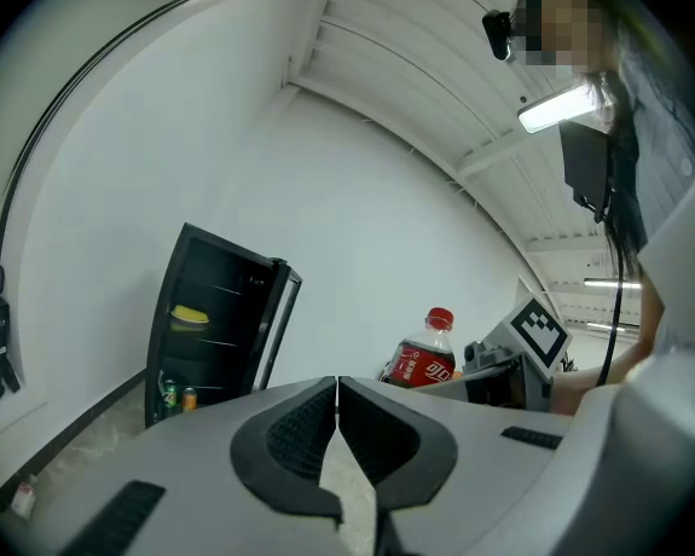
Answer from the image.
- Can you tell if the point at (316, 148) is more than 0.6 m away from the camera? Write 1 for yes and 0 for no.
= 1
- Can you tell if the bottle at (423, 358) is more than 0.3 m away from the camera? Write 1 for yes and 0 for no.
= 0
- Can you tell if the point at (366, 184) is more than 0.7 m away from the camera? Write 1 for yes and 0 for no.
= 1
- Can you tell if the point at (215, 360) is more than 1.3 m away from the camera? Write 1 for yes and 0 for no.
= 0
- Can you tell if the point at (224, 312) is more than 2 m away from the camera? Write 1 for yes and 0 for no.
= 0
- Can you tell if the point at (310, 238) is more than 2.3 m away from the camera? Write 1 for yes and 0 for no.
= 0
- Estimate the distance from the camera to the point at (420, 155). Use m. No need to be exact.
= 1.8
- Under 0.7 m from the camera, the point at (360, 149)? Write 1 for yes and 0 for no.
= 0
